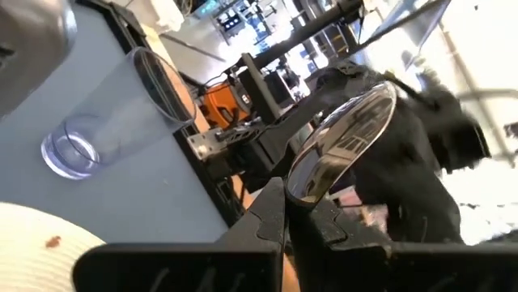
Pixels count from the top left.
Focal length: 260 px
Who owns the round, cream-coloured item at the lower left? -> I can't tell from the photo.
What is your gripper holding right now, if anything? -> A shiny metal spoon.
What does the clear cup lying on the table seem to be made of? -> It seems to be made of clear plastic or glass.
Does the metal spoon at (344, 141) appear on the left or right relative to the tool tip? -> Right
